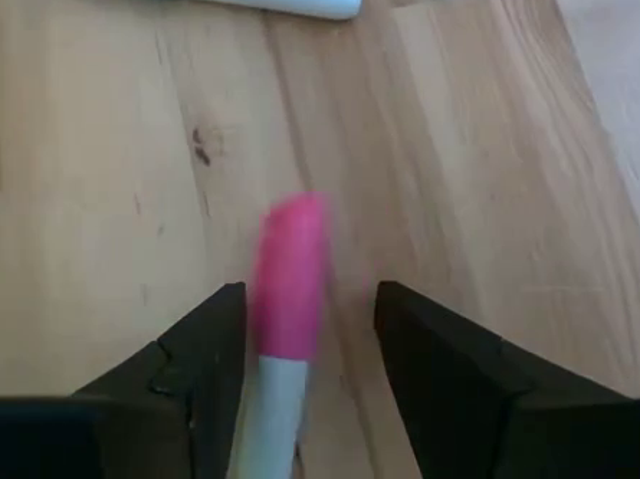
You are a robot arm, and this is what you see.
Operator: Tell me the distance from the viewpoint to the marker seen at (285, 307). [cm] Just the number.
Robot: 10.6
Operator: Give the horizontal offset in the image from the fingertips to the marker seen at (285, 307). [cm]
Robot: left 0.7
